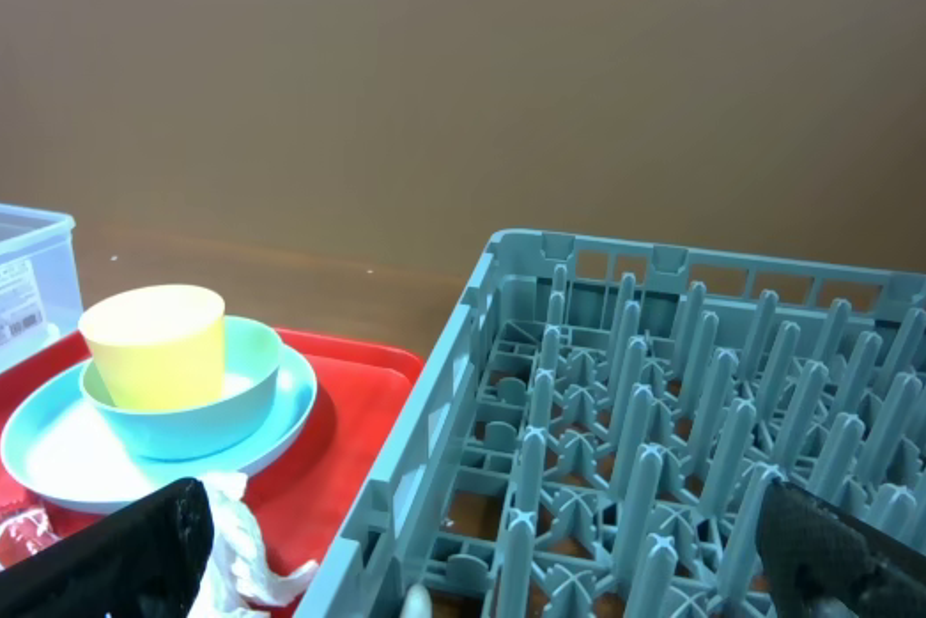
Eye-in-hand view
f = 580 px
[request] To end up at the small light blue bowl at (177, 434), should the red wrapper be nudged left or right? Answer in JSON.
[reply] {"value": "right"}
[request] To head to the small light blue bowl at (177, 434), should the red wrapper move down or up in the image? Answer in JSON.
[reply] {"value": "up"}
